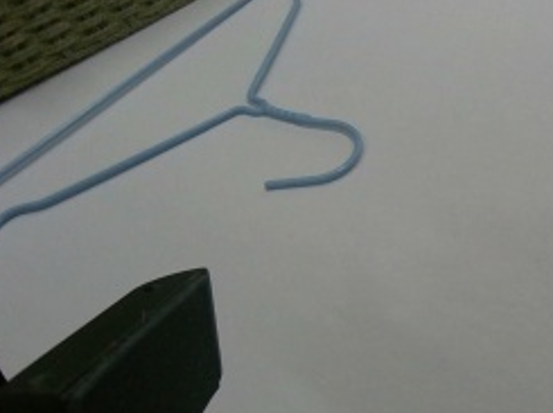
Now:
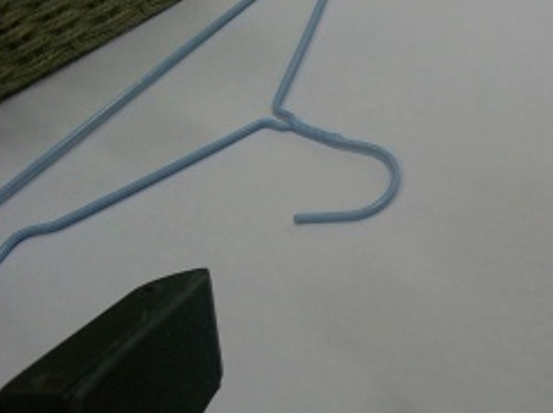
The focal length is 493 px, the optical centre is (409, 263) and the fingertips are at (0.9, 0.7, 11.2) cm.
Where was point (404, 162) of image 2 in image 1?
[367, 136]
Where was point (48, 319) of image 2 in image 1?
[38, 292]
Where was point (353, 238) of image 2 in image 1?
[319, 200]
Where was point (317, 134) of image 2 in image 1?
[287, 115]
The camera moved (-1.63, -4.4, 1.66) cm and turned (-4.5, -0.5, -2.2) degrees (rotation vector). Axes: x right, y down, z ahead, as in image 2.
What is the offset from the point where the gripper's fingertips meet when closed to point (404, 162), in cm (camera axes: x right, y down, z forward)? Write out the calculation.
In image 1: (367, 136)
Lens distortion: small
Without the rotation = (367, 136) rotated by (4.5, 0.5, 2.2) degrees = (376, 92)
Shift in y = 92 - 162 = -70 px
Pixels from centre = 92 - 263 = -171 px
Depth = (focal length * move down - pixels from centre * move ahead) / shift = (493 * (-4.4) - (-171) * 1.66) / (-70) = (-2169.2 - (-283.86)) / (-70) = -1885.34 / (-70) = 26.9 cm
Right of the camera = (x - centre x) * depth / focal length = (404 - 409) * 26.9 / 493 = -0.3 cm
Down from the camera = (y - centre y) * depth / focal length = (162 - 263) * 26.9 / 493 = -5.5 cm
Offset = (right, down, depth) - fingertips = (-0.3, -5.5, 26.9) - (0.9, 0.7, 11.2) = (-1.2, -6.2, 15.7) cm
Between the fingers? no
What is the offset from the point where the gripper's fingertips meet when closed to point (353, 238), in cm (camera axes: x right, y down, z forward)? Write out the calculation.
In image 1: (319, 200)
Lens distortion: small
Without the rotation = (319, 200) rotated by (4.5, 0.5, 2.2) degrees = (326, 157)
Shift in y = 157 - 238 = -81 px
Pixels from centre = 157 - 263 = -106 px
Depth = (focal length * move down - pixels from centre * move ahead) / shift = (493 * (-4.4) - (-106) * 1.66) / (-81) = (-2169.2 - (-175.96)) / (-81) = -1993.24 / (-81) = 24.6 cm
Right of the camera = (x - centre x) * depth / focal length = (353 - 409) * 24.6 / 493 = -2.8 cm
Down from the camera = (y - centre y) * depth / focal length = (238 - 263) * 24.6 / 493 = -1.2 cm
Offset = (right, down, depth) - fingertips = (-2.8, -1.2, 24.6) - (0.9, 0.7, 11.2) = (-3.7, -1.9, 13.4) cm
Between the fingers? no
